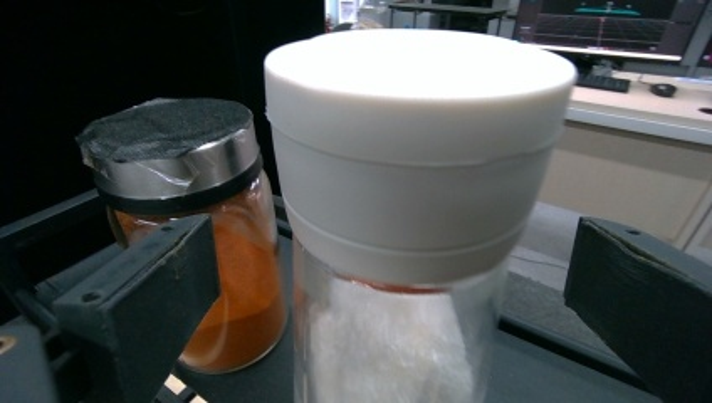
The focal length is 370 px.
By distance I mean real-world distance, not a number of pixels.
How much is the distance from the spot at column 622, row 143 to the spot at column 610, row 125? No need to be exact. 7 centimeters
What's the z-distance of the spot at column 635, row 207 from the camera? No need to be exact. 123 centimeters
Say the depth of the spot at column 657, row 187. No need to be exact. 117 centimeters
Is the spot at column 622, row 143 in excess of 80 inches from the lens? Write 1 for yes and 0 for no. 0
